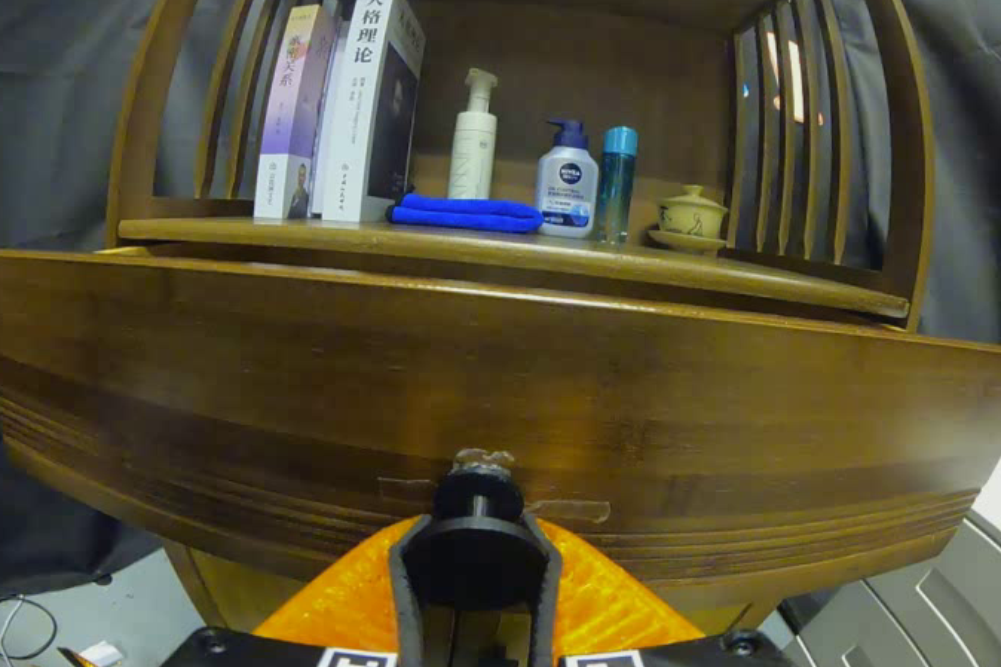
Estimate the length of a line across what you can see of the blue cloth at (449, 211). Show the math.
True size ≈ 14.5 cm
Endpoints: (393, 207), (541, 219)
Size in pixels = √((541 − 393)² + (219 − 207)²) = 148 px
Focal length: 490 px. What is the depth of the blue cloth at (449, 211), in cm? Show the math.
Depth = focal length × true size ÷ size in pixels = 490 × 14.5 ÷ 148 = 48.0 cm
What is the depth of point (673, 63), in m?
0.545
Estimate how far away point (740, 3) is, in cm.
39.1
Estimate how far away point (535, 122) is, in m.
0.580
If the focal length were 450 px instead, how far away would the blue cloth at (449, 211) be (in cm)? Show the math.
Depth = focal length × true size ÷ size in pixels = 450 × 14.5 ÷ 148 = 44.1 cm
